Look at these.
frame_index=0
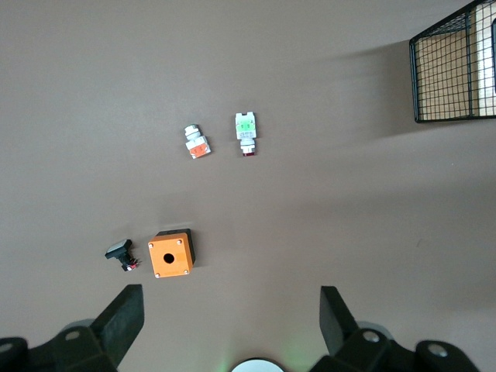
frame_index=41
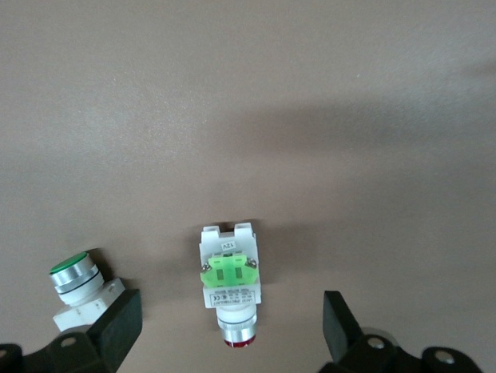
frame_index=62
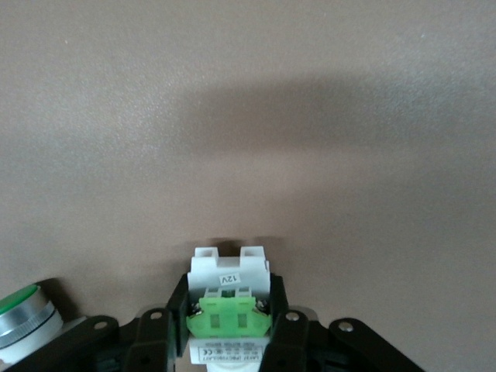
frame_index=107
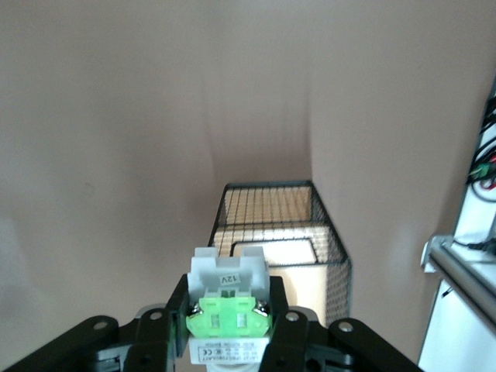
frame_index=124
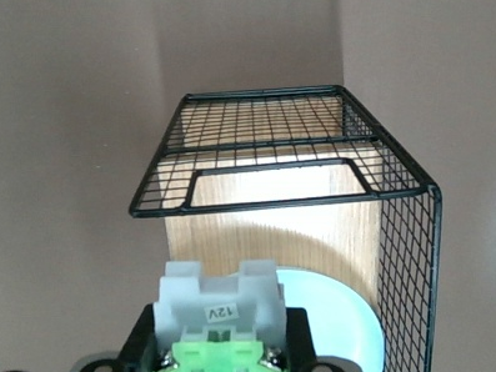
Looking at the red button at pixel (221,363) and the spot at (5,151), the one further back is the spot at (5,151).
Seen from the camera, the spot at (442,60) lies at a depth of 46.0 cm.
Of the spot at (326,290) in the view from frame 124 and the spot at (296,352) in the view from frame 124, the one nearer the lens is the spot at (296,352) in the view from frame 124.
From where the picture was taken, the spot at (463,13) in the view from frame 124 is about 44.3 cm away.
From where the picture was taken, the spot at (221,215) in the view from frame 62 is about 14.9 cm away.
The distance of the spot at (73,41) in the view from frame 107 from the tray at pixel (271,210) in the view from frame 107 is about 41.0 cm.
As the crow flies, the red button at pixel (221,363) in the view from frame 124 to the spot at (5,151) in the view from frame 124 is 43.5 cm.
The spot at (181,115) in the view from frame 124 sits 43.6 cm from the camera.
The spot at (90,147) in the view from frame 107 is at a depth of 53.1 cm.
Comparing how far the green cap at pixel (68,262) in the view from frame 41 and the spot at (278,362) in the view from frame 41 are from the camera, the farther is the spot at (278,362) in the view from frame 41.
